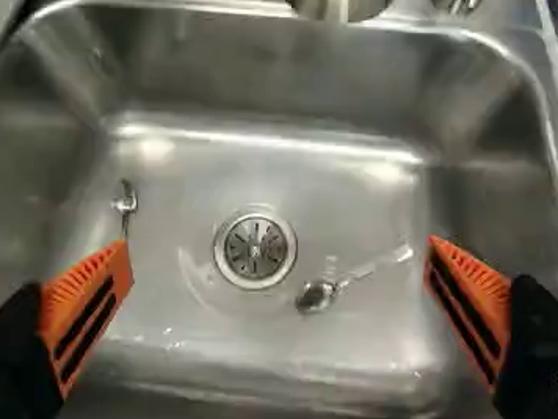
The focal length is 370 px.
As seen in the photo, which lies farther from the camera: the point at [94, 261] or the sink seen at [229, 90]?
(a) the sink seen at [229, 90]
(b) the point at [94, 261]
(a)
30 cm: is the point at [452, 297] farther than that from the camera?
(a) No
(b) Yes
(a)
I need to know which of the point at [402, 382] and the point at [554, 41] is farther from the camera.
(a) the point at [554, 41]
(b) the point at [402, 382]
(b)
